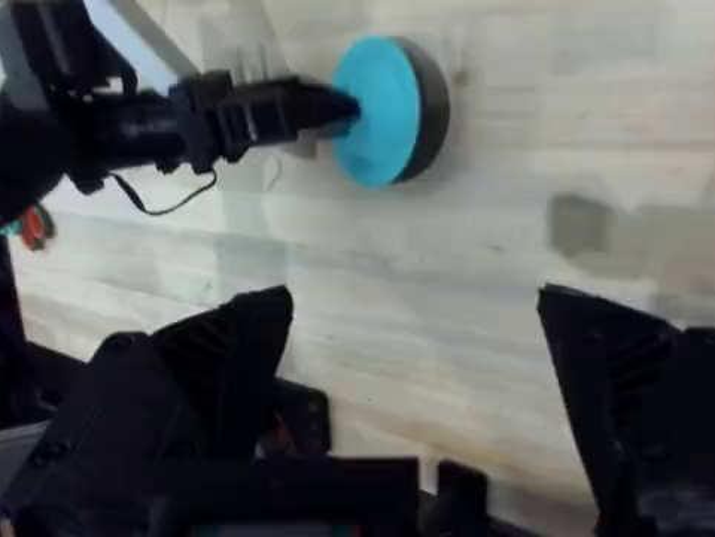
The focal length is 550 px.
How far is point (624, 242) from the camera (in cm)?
36.4
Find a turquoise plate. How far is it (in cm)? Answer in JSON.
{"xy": [373, 109], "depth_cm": 42.8}
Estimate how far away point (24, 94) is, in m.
0.38
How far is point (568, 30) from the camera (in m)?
0.35
